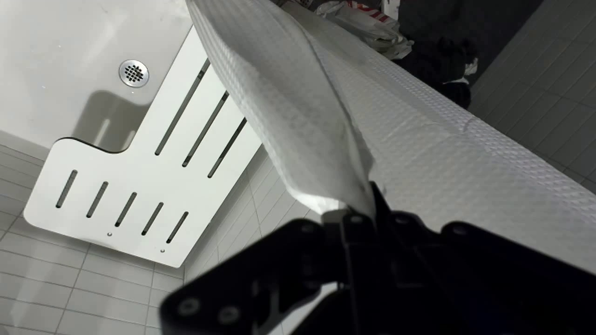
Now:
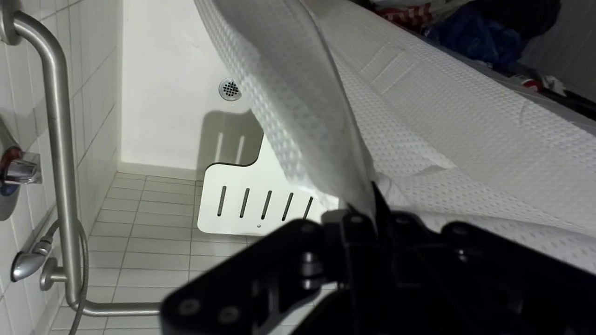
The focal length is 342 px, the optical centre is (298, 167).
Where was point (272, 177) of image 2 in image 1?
[143, 175]
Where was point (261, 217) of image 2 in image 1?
[116, 224]
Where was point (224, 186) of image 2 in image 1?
[75, 170]
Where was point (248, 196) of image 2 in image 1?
[104, 192]
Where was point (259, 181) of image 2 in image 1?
[123, 177]
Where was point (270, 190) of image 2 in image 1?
[134, 192]
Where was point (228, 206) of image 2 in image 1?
[74, 199]
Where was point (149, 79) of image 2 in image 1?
[31, 27]
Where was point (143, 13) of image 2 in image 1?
out of view
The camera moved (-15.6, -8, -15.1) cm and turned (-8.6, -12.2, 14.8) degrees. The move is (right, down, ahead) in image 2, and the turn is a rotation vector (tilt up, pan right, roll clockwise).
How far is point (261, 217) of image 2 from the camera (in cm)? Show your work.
In image 1: (116, 224)
Lens distortion: small
Corrected for the turn = (116, 224) rotated by (8.6, 12.2, -14.8) degrees = (215, 201)
Disparity in x = 215 - 261 = -46 px
Pixels from centre = 215 - 298 = -83 px
Depth = (focal length * move right - pixels from centre * move ahead) / disparity = (342 * (-15.6) - (-83) * (-15.1)) / (-46) = (-5335.2 - 1253.3) / (-46) = -6588.5 / (-46) = 143.2 cm
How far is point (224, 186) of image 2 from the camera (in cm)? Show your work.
In image 1: (75, 170)
Lens distortion: small
Corrected for the turn = (75, 170) rotated by (8.6, 12.2, -14.8) degrees = (168, 164)
Disparity in x = 168 - 224 = -56 px
Pixels from centre = 168 - 298 = -130 px
Depth = (focal length * move right - pixels from centre * move ahead) / disparity = (342 * (-15.6) - (-130) * (-15.1)) / (-56) = (-5335.2 - 1963) / (-56) = -7298.2 / (-56) = 130.3 cm
